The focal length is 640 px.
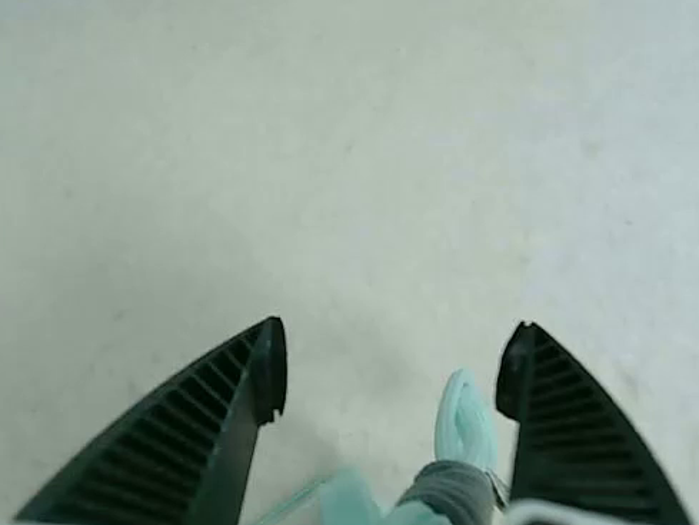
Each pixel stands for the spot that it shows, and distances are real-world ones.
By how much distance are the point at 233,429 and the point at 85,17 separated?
0.957 feet

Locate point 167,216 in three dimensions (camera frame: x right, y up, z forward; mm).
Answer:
(-85, 22, 301)

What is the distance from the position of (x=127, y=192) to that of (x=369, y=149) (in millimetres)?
117

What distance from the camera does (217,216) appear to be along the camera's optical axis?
0.299 m

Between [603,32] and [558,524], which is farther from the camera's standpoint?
[603,32]

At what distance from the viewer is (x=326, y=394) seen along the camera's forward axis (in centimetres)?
27.9

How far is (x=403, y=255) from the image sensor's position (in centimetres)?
29.2

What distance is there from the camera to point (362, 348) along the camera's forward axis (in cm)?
28.3

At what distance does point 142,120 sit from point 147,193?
0.038 meters

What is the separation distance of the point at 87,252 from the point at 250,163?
8.7 cm

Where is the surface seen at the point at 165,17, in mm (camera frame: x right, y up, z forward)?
(-94, 124, 324)

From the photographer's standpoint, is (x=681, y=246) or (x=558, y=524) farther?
(x=681, y=246)

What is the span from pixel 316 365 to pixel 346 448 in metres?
0.037

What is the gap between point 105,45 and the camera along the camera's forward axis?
0.322m

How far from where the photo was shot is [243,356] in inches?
4.84

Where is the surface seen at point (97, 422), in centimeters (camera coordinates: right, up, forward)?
(-11.0, -7.0, 28.0)

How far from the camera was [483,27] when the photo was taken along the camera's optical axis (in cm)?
31.5

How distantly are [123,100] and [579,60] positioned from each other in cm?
22.1

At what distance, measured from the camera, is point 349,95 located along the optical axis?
1.018 ft

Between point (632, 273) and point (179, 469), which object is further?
point (632, 273)

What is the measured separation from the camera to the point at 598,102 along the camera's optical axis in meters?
0.303
